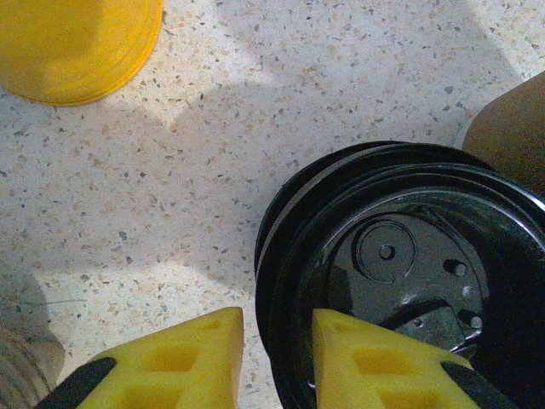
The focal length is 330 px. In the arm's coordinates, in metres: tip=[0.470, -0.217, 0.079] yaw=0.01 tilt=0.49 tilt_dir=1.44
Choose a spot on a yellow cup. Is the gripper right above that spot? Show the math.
Yellow cup: at (69, 51)
Spot straight below the gripper: (276, 325)
Error right in the image ≈ -0.071 m
Error up in the image ≈ 0.088 m
Image right, in the arm's axes = (cos(yaw), sin(yaw)) = (cos(0.01), sin(0.01)) = (1.000, 0.010)
Image up, in the arm's axes = (-sin(yaw), cos(yaw)) = (-0.010, 1.000)
Move = error right × image right + error up × image up = -0.071 × (1.000, 0.010) + 0.088 × (-0.010, 1.000) = (-0.072, 0.087) m
New position = tip + move = (0.470, -0.217) + (-0.072, 0.087) = (0.398, -0.130) m
Length of the move = √((-0.072)² + 0.087²) = 0.113 m
Lined up (within 0.02 m)? 0.113 ≥ 0.02, so no
